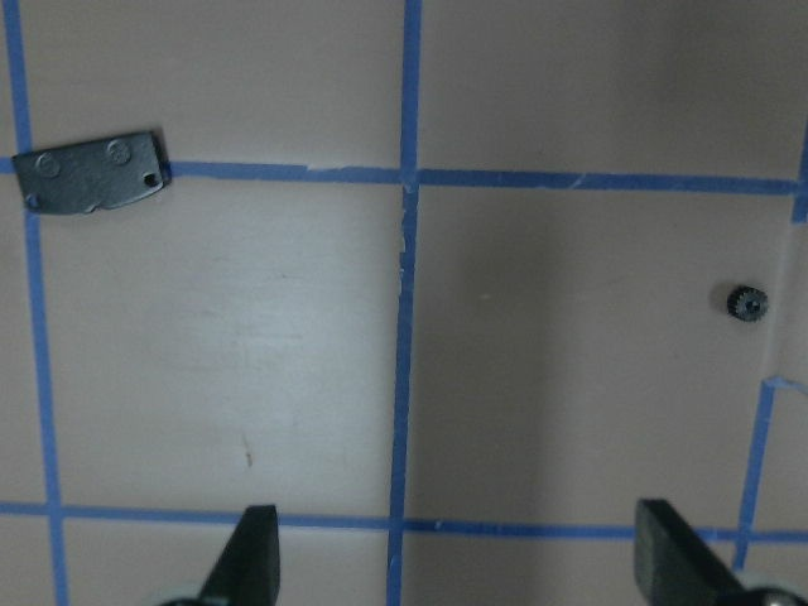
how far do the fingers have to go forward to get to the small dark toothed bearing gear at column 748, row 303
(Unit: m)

0.219 m.

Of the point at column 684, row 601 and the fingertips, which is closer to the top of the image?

The fingertips.

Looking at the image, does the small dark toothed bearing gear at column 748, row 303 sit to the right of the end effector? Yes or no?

Yes.

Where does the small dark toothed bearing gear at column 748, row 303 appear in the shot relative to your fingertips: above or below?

Above.

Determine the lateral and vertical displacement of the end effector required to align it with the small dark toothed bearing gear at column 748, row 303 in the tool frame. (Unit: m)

0.203 m right, then 0.034 m up.

